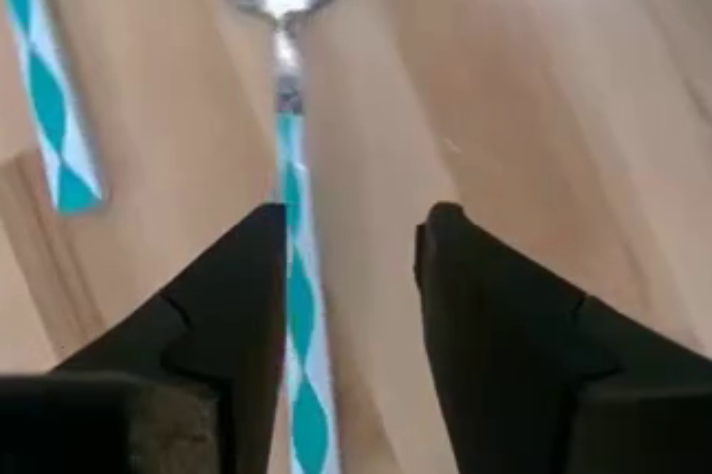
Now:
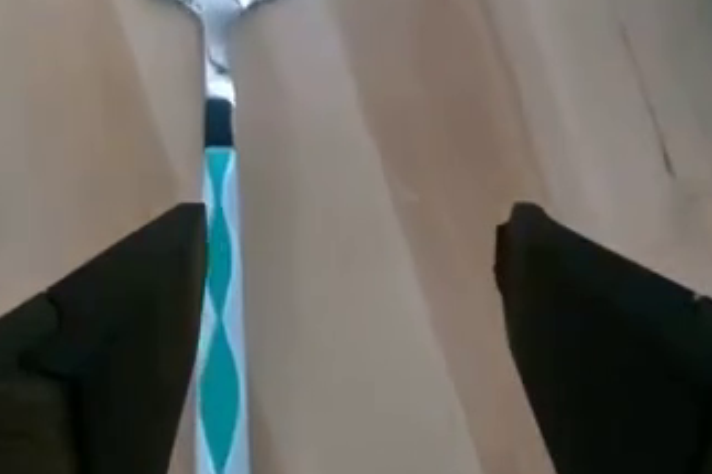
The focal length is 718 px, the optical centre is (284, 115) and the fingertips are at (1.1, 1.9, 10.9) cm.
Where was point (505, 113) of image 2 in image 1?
[536, 74]
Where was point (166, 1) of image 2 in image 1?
[247, 8]
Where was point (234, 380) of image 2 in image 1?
[310, 291]
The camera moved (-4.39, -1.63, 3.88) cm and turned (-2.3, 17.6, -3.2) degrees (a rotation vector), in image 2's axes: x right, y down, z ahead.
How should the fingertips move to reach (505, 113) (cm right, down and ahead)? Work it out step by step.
Same point in image 1: (536, 74)
Lens distortion: small
With the camera's turn undone = (536, 74) rotated by (2.3, -17.6, 3.2) degrees = (309, 55)
Shift in x = 309 - 505 = -196 px
Pixels from centre = 309 - 284 = 25 px
Depth = (focal length * move right - pixels from centre * move ahead) / shift = (718 * (-4.39) - 25 * 3.88) / (-196) = (-3152.02 - 97) / (-196) = -3249.02 / (-196) = 16.6 cm
Right of the camera = (x - centre x) * depth / focal length = (505 - 284) * 16.6 / 718 = 5.1 cm
Down from the camera = (y - centre y) * depth / focal length = (113 - 115) * 16.6 / 718 = 0.0 cm
Offset = (right, down, depth) - fingertips = (5.1, 0.0, 16.6) - (1.1, 1.9, 10.9) = (4.0, -1.9, 5.7) cm
Is that point where the fingertips would close? no
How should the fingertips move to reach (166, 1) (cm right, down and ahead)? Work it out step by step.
Same point in image 1: (247, 8)
Lens distortion: small
With the camera's turn undone = (247, 8) rotated by (2.3, -17.6, 3.2) degrees = (21, -38)
Shift in x = 21 - 166 = -145 px
Pixels from centre = 21 - 284 = -263 px
Depth = (focal length * move right - pixels from centre * move ahead) / shift = (718 * (-4.39) - (-263) * 3.88) / (-145) = (-3152.02 - (-1020.44)) / (-145) = -2131.58 / (-145) = 14.7 cm
Right of the camera = (x - centre x) * depth / focal length = (166 - 284) * 14.7 / 718 = -2.4 cm
Down from the camera = (y - centre y) * depth / focal length = (1 - 115) * 14.7 / 718 = -2.3 cm
Offset = (right, down, depth) - fingertips = (-2.4, -2.3, 14.7) - (1.1, 1.9, 10.9) = (-3.5, -4.2, 3.8) cm
Is that point where the fingertips would close? no
